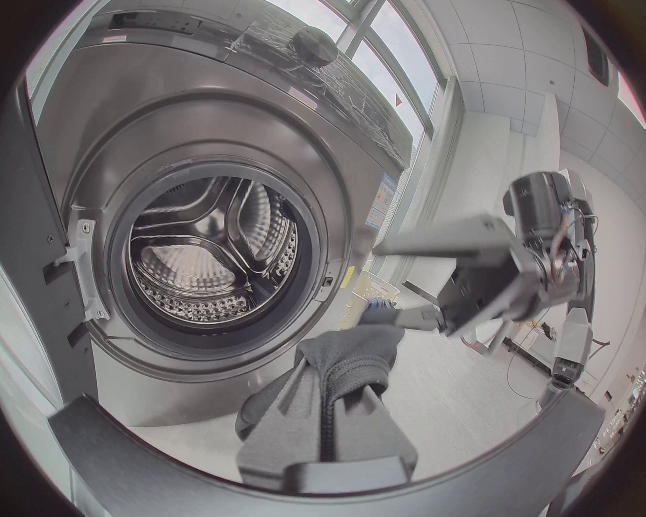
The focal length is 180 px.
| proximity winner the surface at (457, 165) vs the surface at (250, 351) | The surface at (250, 351). |
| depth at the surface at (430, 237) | 7.9 cm. |
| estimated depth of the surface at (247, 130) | 15.9 cm. |
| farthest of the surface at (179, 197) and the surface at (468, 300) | The surface at (179, 197). |
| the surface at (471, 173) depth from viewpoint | 157.0 cm. |
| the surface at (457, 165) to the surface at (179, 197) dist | 261.9 cm. |
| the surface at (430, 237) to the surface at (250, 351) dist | 36.2 cm. |
